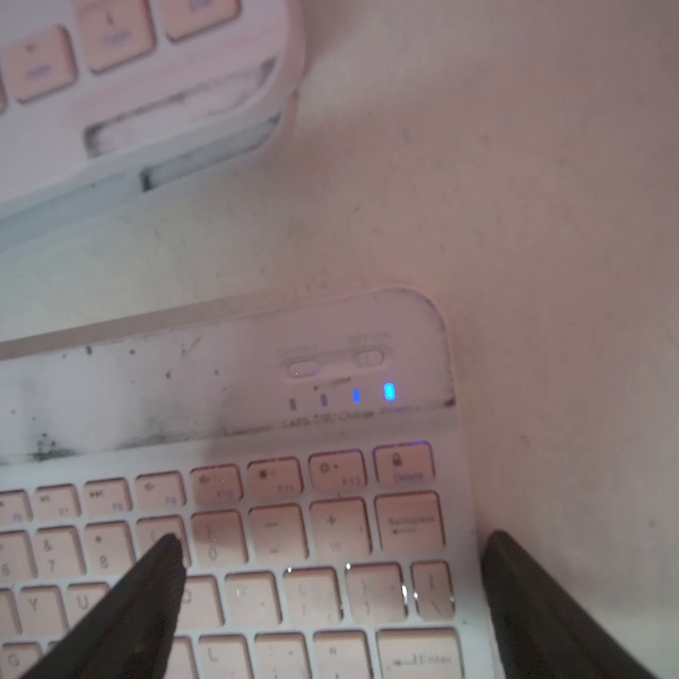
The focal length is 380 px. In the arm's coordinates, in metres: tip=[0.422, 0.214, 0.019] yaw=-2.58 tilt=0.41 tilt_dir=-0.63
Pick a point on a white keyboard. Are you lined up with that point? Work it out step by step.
White keyboard: pixel (265, 434)
Where the gripper would land: (340, 533)
Offset right in the picture: about -0.021 m
Offset up in the picture: about 0.025 m
Picture right, in the arm's axes = (cos(yaw), sin(yaw)) = (cos(-2.58), sin(-2.58)) = (-0.846, -0.533)
Picture up, in the arm's axes = (-sin(yaw), cos(yaw)) = (0.533, -0.846)
Move = offset right * picture right + offset up * picture up = -0.021 * (-0.846, -0.533) + 0.025 * (0.533, -0.846) = (0.031, -0.010) m
New position = tip + move = (0.422, 0.214) + (0.031, -0.010) = (0.453, 0.204) m
Length of the move = sqrt(0.031^2 + (-0.010)^2) = 0.033 m
Lined up (within 0.02 m)? 0.033 >= 0.02, so no
